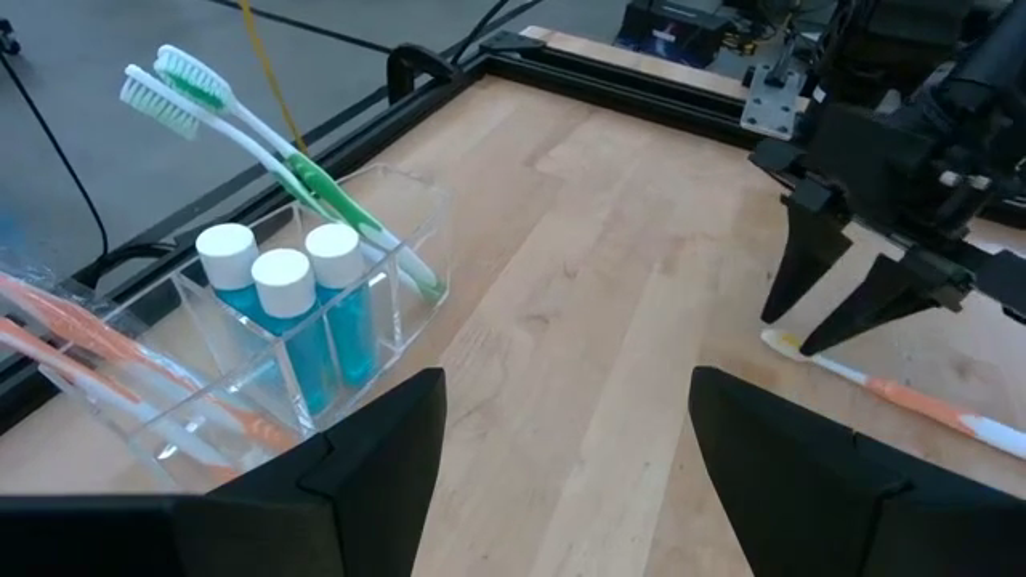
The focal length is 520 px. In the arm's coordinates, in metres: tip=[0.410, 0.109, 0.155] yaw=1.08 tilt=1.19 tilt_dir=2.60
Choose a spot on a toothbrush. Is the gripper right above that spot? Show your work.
Toothbrush: at (959, 419)
Spot straight below the gripper: below the picture
Gap right in the picture ≈ 0.268 m
Gap up in the picture ≈ 0.107 m
Picture right, in the arm's axes = (cos(yaw), sin(yaw)) = (cos(1.08), sin(1.08)) = (0.471, 0.882)
Picture up, in the arm's axes = (-sin(yaw), cos(yaw)) = (-0.882, 0.471)
Move = gap right × picture right + gap up × picture up = 0.268 × (0.471, 0.882) + 0.107 × (-0.882, 0.471) = (0.032, 0.287) m
New position = tip + move = (0.410, 0.109) + (0.032, 0.287) = (0.442, 0.396) m
Length of the move = √(0.032² + 0.287²) = 0.289 m
Lined up (within 0.02 m)? 0.289 ≥ 0.02, so no
